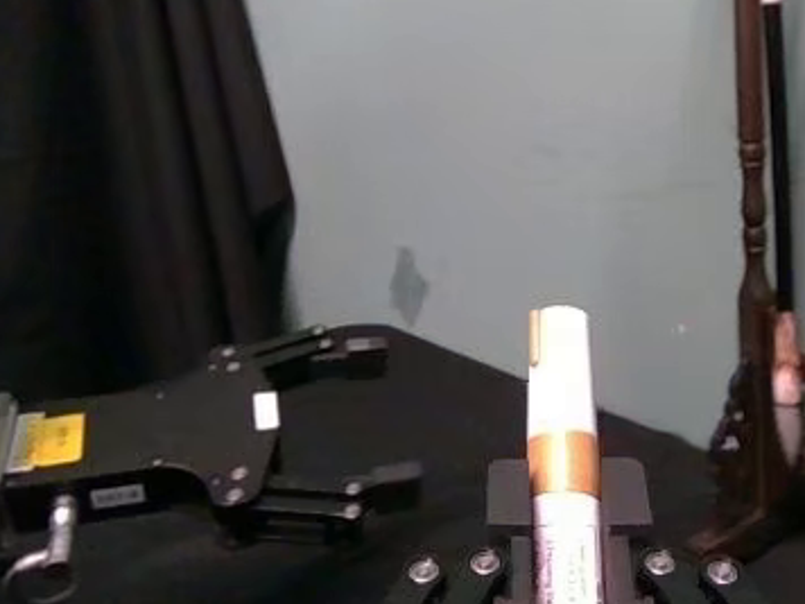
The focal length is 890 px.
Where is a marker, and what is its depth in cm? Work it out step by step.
Pixel: (561, 383)
Endpoints: (533, 486), (598, 484)
Size in pixels = √((598 - 533)² + (486 - 484)²) = 65 px
Actual size ≈ 1.1 cm
Depth = focal length × actual size / size in pixels = 890 × 1.1 / 65 = 15.1 cm
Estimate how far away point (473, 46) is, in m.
0.675
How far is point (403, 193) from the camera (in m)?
0.795
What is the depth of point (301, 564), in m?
0.472
